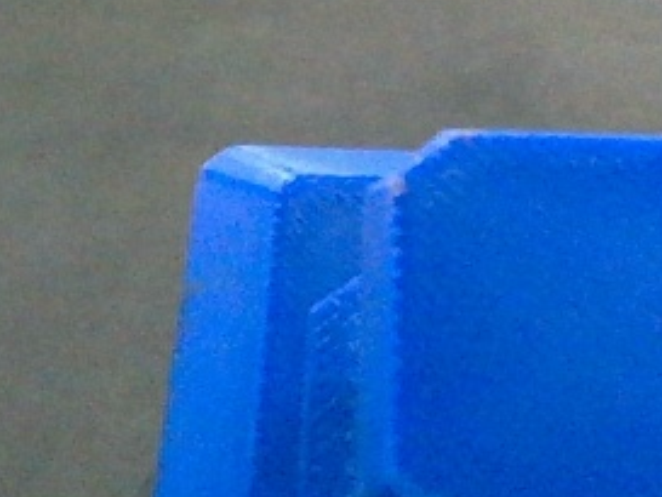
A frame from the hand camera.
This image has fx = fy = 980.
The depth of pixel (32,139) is 65 centimeters.
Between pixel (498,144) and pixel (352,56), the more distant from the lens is pixel (352,56).
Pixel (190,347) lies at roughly 7 centimeters from the camera.
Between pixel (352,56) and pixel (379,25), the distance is 8 centimeters.
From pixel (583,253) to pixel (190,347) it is 3 centimeters.
